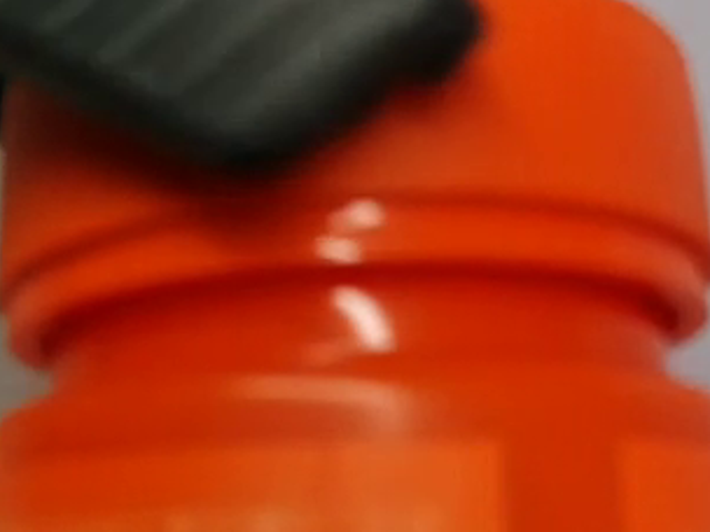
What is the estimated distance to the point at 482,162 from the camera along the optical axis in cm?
6.2

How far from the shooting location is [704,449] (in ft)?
0.219

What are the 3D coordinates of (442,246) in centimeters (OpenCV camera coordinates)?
(0.4, -0.1, 6.1)

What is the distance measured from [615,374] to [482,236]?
0.036 feet

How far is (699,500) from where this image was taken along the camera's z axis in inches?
2.57

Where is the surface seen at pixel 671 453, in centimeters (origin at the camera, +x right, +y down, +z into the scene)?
(1.7, 1.0, 6.4)

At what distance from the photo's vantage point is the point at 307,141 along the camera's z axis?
0.188 ft

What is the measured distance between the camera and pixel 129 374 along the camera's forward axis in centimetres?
6.6

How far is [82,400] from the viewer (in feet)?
0.209

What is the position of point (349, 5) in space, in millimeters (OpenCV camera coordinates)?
(0, -12, 56)

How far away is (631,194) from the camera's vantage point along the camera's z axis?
0.066m

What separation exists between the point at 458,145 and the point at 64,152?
0.023 metres

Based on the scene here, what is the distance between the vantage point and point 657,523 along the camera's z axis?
6.2 cm

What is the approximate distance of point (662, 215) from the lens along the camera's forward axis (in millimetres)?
68

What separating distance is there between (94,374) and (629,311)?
0.032 m
